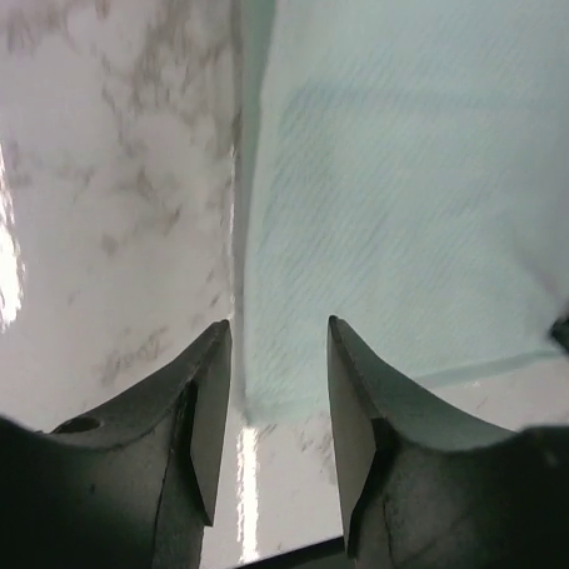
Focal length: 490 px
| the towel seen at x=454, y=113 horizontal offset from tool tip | Right 0.088 meters. |
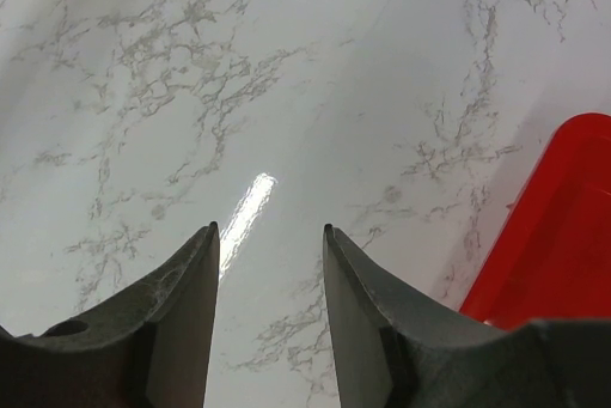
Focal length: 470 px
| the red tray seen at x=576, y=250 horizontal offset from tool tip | Right 0.207 meters. |
